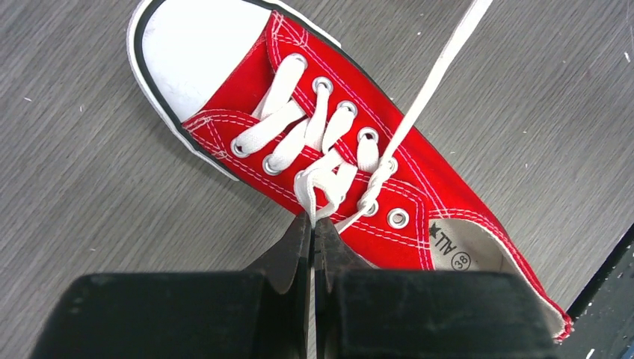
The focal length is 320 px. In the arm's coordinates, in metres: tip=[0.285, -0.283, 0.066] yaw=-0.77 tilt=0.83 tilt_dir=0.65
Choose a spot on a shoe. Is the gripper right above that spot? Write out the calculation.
Shoe: pixel (258, 91)
Spot straight below the gripper: (298, 205)
Error right in the picture ≈ -0.023 m
Error up in the picture ≈ 0.060 m
Picture right, in the arm's axes = (cos(yaw), sin(yaw)) = (cos(-0.77), sin(-0.77)) = (0.718, -0.696)
Picture up, in the arm's axes = (-sin(yaw), cos(yaw)) = (0.696, 0.718)
Move = error right * picture right + error up * picture up = -0.023 * (0.718, -0.696) + 0.060 * (0.696, 0.718) = (0.025, 0.059) m
Goal = tip + move = (0.285, -0.283) + (0.025, 0.059) = (0.310, -0.224) m
Distance to move = sqrt(0.025^2 + 0.059^2) = 0.064 m
Lined up (within 0.02 m)? 0.064 >= 0.02, so no
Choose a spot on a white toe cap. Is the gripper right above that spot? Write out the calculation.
White toe cap: pixel (201, 34)
Spot straight below the gripper: (298, 205)
Error right in the picture ≈ -0.047 m
Error up in the picture ≈ 0.083 m
Picture right, in the arm's axes = (cos(yaw), sin(yaw)) = (cos(-0.77), sin(-0.77)) = (0.718, -0.696)
Picture up, in the arm's axes = (-sin(yaw), cos(yaw)) = (0.696, 0.718)
Move = error right * picture right + error up * picture up = -0.047 * (0.718, -0.696) + 0.083 * (0.696, 0.718) = (0.024, 0.092) m
Goal = tip + move = (0.285, -0.283) + (0.024, 0.092) = (0.309, -0.191) m
Distance to move = sqrt(0.024^2 + 0.092^2) = 0.095 m
Lined up (within 0.02 m)? 0.095 >= 0.02, so no
